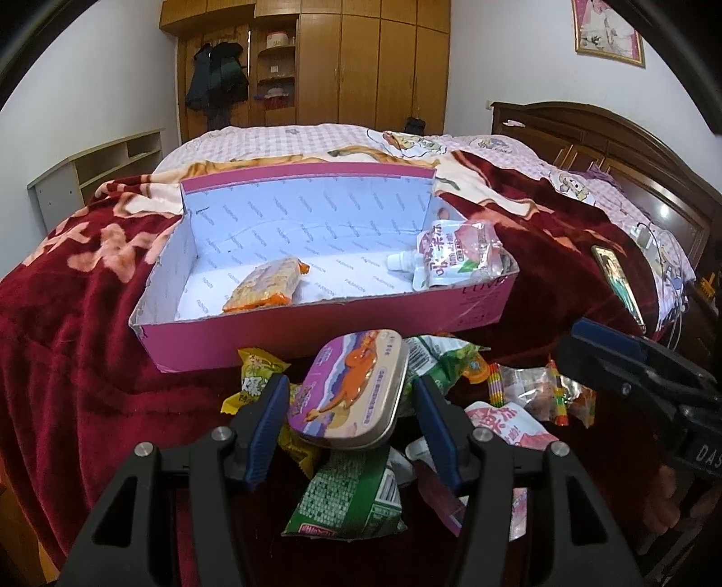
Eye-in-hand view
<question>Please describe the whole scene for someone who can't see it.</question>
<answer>A gripper is held over a bed covered with a dark red patterned blanket, where an open box sits with a couple of packaged items inside. A decorated tin and several snack packets are in front of the box. Behind the bed are wooden cupboards, and a carved wooden headboard stands on the right.</answer>
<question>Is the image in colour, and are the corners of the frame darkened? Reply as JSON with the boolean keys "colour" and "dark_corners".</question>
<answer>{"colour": true, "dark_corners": true}</answer>
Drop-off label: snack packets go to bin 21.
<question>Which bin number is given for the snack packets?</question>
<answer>Bin 21</answer>
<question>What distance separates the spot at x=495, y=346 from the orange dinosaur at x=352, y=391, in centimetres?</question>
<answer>14.5 cm</answer>
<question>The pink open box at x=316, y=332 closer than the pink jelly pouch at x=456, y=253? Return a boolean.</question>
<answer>true</answer>
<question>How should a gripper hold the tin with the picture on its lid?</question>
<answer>Gently, by its opposite sides.</answer>
